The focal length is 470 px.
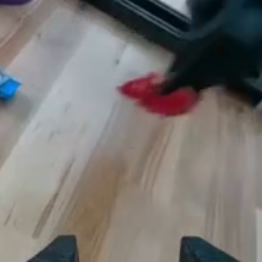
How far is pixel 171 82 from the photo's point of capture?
37.6cm

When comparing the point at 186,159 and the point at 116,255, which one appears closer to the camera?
the point at 116,255

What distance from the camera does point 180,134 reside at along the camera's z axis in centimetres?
47.6

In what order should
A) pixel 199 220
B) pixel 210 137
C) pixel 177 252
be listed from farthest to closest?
pixel 210 137
pixel 199 220
pixel 177 252

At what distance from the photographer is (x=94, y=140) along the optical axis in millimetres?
406

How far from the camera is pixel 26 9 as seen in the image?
505 millimetres

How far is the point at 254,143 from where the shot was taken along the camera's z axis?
21.07 inches

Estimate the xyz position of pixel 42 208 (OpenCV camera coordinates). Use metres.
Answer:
(-0.063, 0.055, 0.326)

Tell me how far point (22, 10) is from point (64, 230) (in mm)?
275

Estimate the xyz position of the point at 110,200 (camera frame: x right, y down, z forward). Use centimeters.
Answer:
(-1.7, 5.5, 36.3)

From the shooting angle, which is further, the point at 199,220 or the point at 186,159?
the point at 186,159

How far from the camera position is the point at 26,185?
33.3 cm

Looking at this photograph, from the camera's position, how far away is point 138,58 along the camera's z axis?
547 mm

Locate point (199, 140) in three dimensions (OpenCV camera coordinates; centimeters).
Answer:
(6.9, 1.1, 48.6)

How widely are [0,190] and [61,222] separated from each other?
0.048 m

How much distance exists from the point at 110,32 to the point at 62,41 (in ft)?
0.270

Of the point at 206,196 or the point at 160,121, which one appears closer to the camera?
the point at 206,196

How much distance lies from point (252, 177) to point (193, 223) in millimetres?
121

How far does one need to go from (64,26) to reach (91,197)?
23.4 cm

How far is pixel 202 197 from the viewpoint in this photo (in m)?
0.422

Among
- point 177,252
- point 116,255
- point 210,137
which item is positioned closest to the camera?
point 116,255

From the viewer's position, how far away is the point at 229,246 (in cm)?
39.1

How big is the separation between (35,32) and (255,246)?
0.298m
